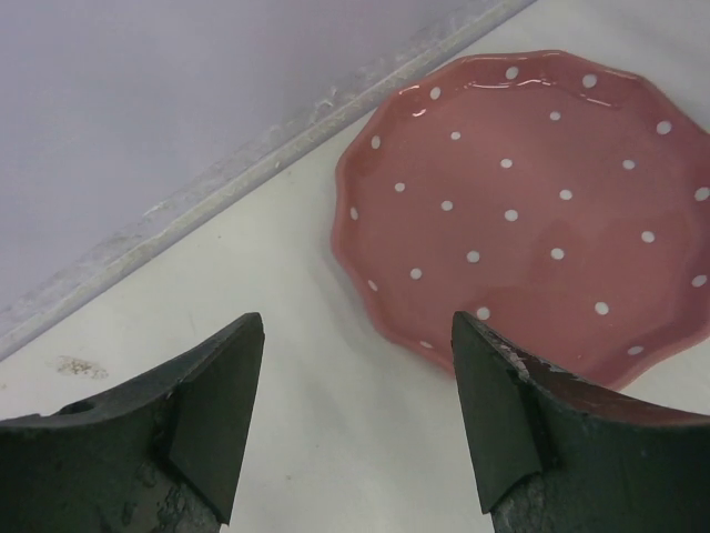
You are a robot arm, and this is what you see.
What's the straight distance from the spot at column 231, row 210 over to the plate at pixel column 533, row 211 (centimeters)? 17.5 centimeters
How far back from the lens is the spot at column 567, row 496 (centimeters)? 6.7 centimeters
How do the plate at pixel column 533, row 211 and the spot at column 656, row 324 compare, which is closer to the camera? the spot at column 656, row 324
So is the back wall rail at pixel column 255, row 156 further from the camera than 20 centimeters, would you say? True or false? true
How far from the spot at column 440, row 171 is the back wall rail at pixel column 255, row 156 (centimeters)? 10.8 centimeters
Is the spot at column 611, row 191 nearer the camera than the spot at column 231, row 210, or is it the reverse? the spot at column 611, row 191
